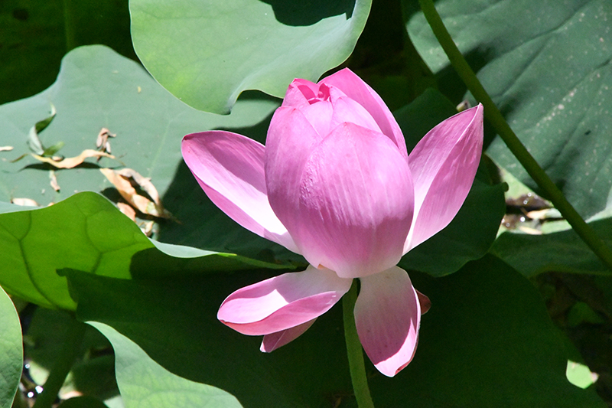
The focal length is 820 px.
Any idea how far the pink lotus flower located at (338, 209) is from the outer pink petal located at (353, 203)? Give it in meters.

Around 0.009 m.

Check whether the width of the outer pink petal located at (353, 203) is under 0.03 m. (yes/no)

No.

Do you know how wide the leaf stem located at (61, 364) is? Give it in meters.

Around 0.013 m.

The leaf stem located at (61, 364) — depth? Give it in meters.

Around 0.618 m.

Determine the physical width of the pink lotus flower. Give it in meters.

Around 0.145 m.

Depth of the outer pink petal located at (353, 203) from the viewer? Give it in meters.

Around 0.431 m.

